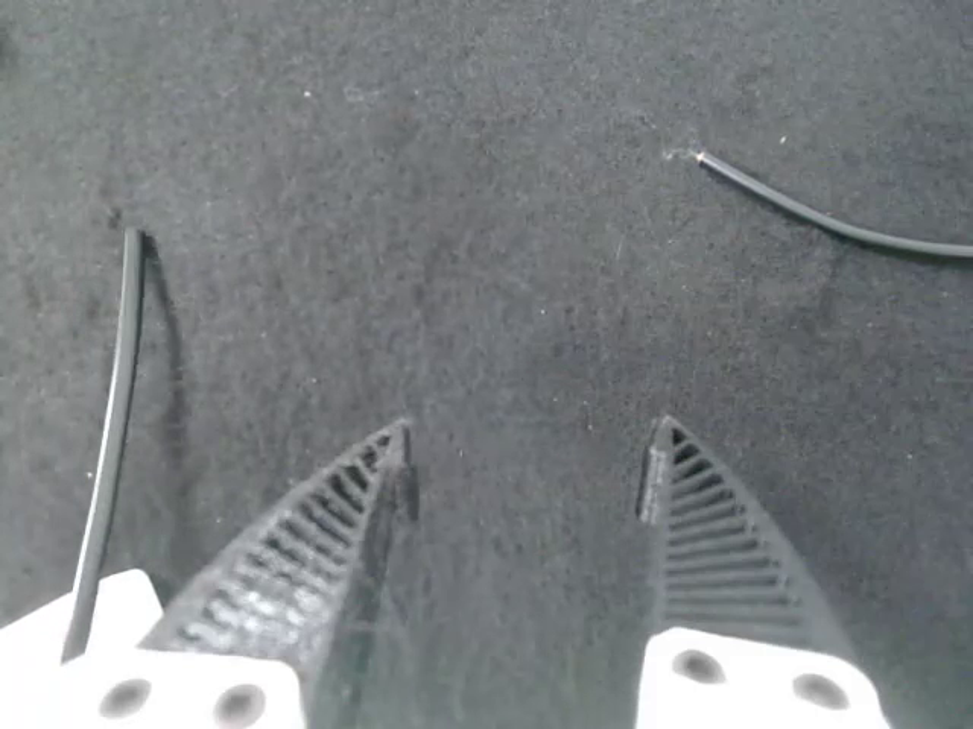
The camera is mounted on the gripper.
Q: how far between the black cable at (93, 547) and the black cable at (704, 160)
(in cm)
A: Around 18.1 cm, point to point.
